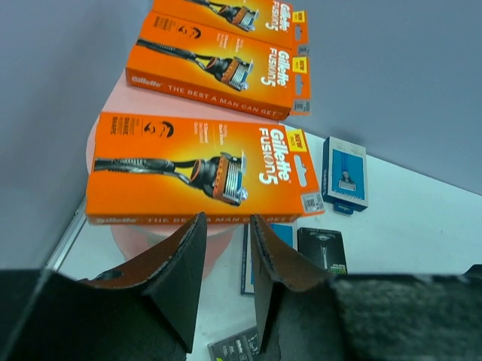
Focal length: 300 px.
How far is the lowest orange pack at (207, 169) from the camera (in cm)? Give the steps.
Physical span ≈ 19.2 cm
Opposite edges: (92, 168), (313, 171)
Apparent span = √((313 - 92)² + (171 - 168)²) = 221 px
Depth = focal length · physical span / apparent span = 300 · 19.2 / 221 = 26.1 cm
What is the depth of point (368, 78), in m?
0.655
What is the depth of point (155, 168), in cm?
24.2
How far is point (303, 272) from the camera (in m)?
0.075
